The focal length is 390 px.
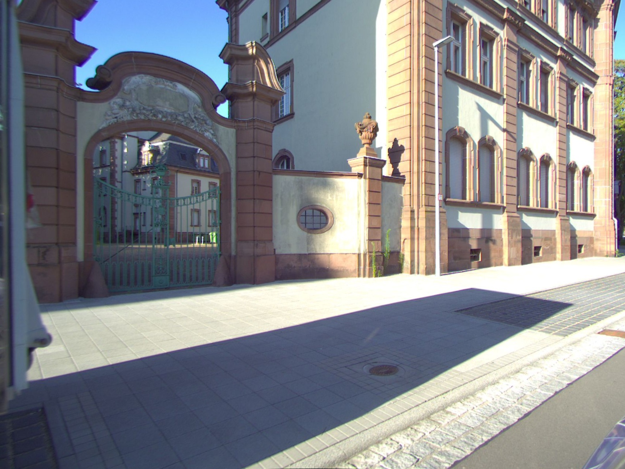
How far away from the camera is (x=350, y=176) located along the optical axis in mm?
11379

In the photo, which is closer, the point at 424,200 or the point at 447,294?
the point at 447,294

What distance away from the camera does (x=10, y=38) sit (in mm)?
1544

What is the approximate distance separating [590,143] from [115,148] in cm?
5611

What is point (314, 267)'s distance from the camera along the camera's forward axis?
1112 centimetres

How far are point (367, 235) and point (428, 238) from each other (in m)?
2.19

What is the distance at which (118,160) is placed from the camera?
5613 cm

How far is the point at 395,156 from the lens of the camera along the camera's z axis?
12.9 m

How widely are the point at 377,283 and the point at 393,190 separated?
3.49 meters

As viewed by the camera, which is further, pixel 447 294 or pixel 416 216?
pixel 416 216

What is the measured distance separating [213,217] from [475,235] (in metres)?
9.58

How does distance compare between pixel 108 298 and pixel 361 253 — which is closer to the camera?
pixel 108 298

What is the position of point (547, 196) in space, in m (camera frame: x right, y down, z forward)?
(11.41, -1.76, 18.69)

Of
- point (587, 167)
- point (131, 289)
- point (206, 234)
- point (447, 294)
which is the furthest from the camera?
point (587, 167)

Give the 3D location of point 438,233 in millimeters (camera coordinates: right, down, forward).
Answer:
(3941, -37, 12060)

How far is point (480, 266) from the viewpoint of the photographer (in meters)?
14.4

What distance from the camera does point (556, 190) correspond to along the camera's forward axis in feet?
61.1

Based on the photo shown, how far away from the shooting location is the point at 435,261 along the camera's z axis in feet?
40.8

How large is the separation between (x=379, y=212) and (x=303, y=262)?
2.74 metres

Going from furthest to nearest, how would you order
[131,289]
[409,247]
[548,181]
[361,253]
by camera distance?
[548,181] > [409,247] > [361,253] > [131,289]

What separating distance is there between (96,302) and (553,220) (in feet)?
63.1

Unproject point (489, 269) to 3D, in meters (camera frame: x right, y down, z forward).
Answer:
(6.10, 1.18, 13.32)

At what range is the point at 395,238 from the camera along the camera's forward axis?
40.7 feet
